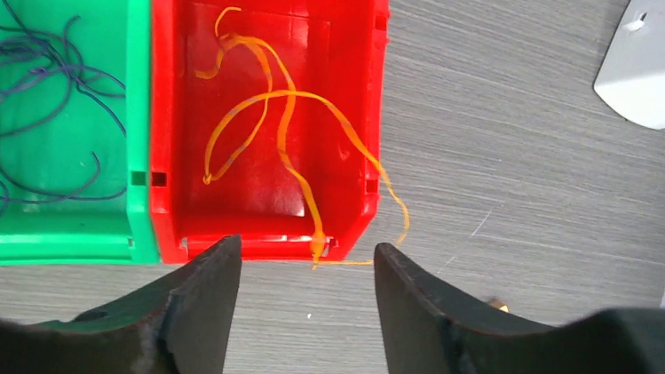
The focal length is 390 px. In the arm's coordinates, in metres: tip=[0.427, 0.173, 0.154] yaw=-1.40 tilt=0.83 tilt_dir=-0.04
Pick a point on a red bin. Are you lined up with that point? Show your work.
Red bin: at (323, 25)
Spot straight below the gripper: (267, 214)
Error right in the picture ≈ 0.039 m
Error up in the picture ≈ 0.134 m
Picture right, in the arm's axes = (cos(yaw), sin(yaw)) = (cos(-1.40), sin(-1.40)) = (0.170, -0.985)
Picture up, in the arm's axes = (-sin(yaw), cos(yaw)) = (0.985, 0.170)
Move = error right × picture right + error up × picture up = 0.039 × (0.170, -0.985) + 0.134 × (0.985, 0.170) = (0.139, -0.016) m
New position = tip + move = (0.427, 0.173) + (0.139, -0.016) = (0.566, 0.157) m
Distance to move = √(0.139² + (-0.016)²) = 0.140 m
Lined up (within 0.02 m)? 0.140 ≥ 0.02, so no
